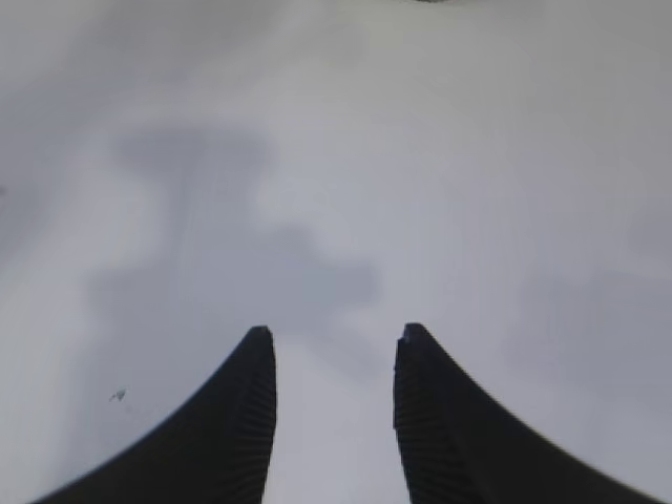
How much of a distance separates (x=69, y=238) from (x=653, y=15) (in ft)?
1.454

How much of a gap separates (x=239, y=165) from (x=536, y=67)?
0.222 meters

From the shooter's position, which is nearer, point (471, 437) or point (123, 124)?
point (471, 437)

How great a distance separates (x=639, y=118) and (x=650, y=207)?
67 millimetres

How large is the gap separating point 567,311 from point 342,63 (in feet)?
0.717

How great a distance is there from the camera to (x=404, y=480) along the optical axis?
28.7cm

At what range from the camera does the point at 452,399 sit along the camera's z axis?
0.084 m

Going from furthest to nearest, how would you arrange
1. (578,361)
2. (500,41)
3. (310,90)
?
(500,41) > (310,90) > (578,361)

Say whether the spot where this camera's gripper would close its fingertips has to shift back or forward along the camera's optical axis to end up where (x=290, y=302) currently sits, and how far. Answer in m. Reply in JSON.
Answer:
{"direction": "forward", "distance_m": 0.184}

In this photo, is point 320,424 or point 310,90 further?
point 310,90

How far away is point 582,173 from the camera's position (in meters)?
0.352

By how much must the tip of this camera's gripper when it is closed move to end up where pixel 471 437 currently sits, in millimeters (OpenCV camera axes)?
(20, 4, -47)

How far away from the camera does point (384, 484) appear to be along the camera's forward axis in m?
0.285

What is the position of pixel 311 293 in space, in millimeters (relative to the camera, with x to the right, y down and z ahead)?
(-16, 37, 308)

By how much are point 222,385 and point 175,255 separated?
229mm

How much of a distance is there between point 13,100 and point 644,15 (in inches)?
17.66

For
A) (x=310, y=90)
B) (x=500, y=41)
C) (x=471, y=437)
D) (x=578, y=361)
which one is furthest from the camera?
(x=500, y=41)

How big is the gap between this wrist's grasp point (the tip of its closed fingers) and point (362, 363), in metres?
0.188

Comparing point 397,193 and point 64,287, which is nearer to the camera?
point 64,287

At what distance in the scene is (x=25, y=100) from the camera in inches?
12.60

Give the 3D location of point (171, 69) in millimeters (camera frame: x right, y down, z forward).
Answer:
(-108, -106, 337)

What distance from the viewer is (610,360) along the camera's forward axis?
318 mm

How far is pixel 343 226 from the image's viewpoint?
32.2cm

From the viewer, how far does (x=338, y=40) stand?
35.9 centimetres

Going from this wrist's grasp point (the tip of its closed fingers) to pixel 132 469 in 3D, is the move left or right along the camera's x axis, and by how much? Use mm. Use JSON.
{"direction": "left", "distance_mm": 25}

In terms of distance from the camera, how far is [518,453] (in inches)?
2.74

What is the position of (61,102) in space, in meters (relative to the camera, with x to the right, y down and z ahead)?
(-0.172, -0.081, 0.322)
